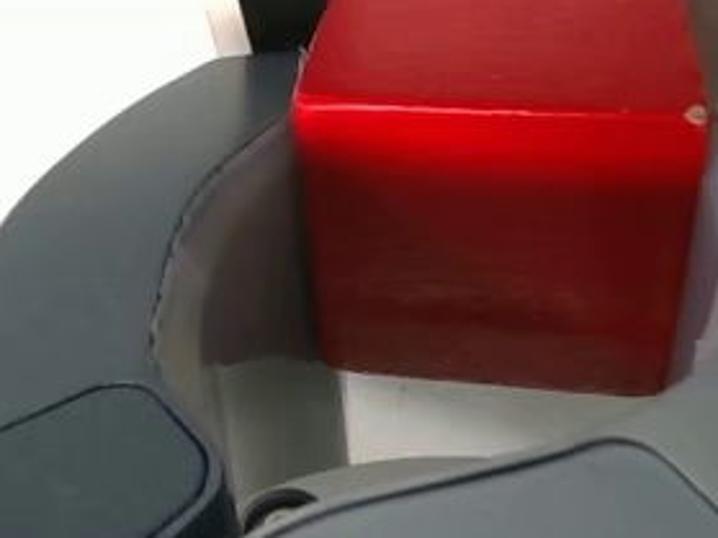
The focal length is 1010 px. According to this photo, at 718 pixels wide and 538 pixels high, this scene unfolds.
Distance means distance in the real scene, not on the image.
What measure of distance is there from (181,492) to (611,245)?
0.171ft

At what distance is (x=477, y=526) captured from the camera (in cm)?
6.2

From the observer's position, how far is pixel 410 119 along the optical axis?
0.320 ft

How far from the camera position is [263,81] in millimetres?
109

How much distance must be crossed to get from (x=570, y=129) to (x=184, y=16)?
71mm

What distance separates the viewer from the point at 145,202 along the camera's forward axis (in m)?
0.092

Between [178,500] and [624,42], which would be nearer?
[178,500]

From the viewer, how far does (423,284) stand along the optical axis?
0.110m

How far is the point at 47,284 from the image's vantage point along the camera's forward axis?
85mm

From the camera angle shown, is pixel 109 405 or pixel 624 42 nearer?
pixel 109 405

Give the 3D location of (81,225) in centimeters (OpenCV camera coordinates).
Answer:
(-2.5, -0.4, 9.0)

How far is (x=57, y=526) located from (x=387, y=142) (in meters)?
0.049

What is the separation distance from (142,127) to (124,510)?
0.046 meters

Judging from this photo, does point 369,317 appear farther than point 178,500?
Yes

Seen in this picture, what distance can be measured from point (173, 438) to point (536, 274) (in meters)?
0.047

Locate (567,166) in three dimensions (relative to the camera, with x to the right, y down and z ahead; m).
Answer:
(0.020, -0.010, 0.097)

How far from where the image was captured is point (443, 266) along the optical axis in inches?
4.23

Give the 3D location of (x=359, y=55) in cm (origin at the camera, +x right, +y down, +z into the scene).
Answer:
(0.0, -2.3, 10.4)

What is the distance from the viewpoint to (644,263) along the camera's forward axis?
10.2 cm

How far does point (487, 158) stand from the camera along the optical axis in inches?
3.86
